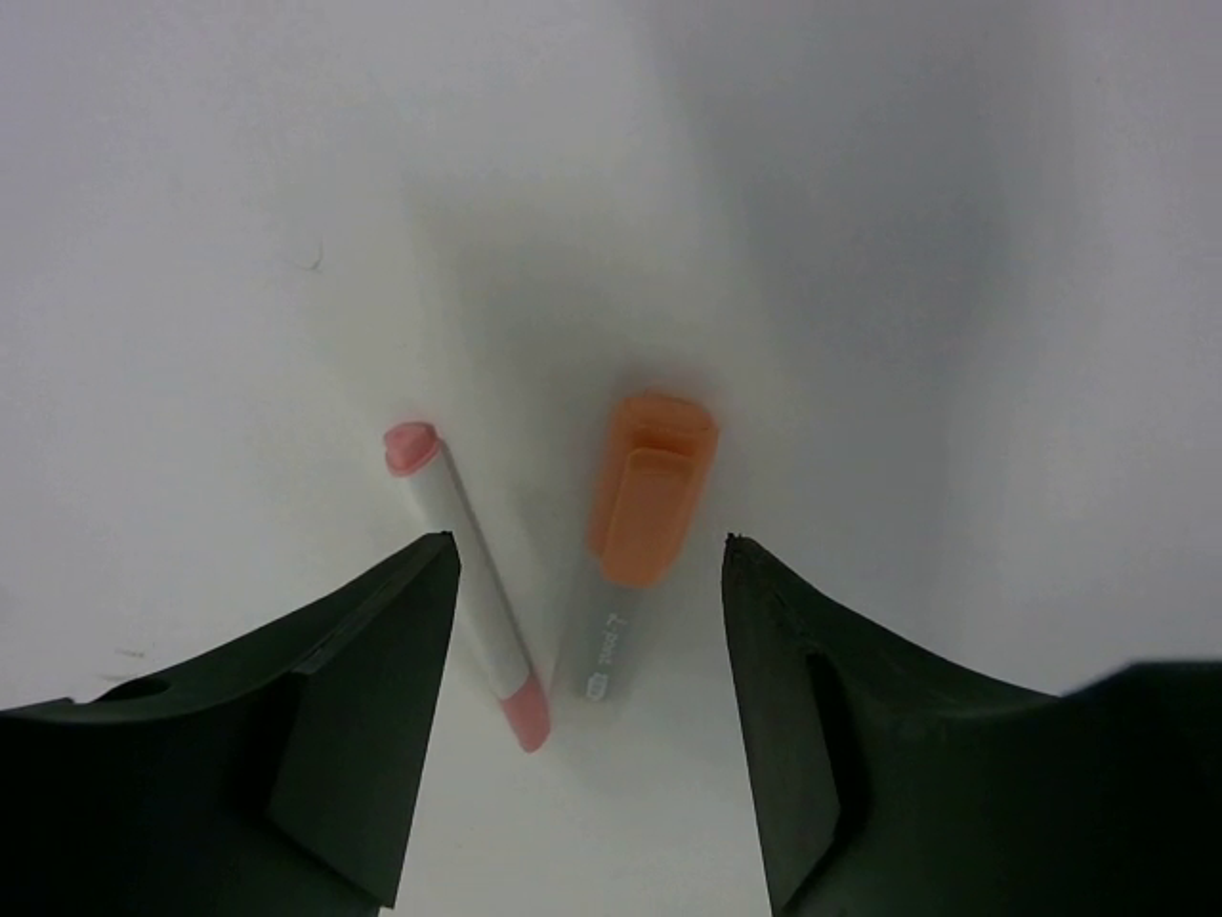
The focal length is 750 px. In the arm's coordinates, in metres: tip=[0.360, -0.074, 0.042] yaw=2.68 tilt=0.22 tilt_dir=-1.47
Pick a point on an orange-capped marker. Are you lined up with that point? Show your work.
Orange-capped marker: at (640, 526)
Going straight down, the gripper lands at: (599, 476)
Error right in the image ≈ 0.010 m
Error up in the image ≈ -0.009 m
Image right, in the arm's axes = (cos(yaw), sin(yaw)) = (cos(2.68), sin(2.68)) = (-0.895, 0.445)
Image up, in the arm's axes = (-sin(yaw), cos(yaw)) = (-0.445, -0.895)
Move = error right * image right + error up * image up = 0.010 * (-0.895, 0.445) + (-0.009) * (-0.445, -0.895) = (-0.005, 0.013) m
Goal = tip + move = (0.360, -0.074) + (-0.005, 0.013) = (0.355, -0.061) m
Distance to move = sqrt((-0.005)^2 + 0.013^2) = 0.014 m
Lined up (within 0.02 m)? 0.014 < 0.02, so yes
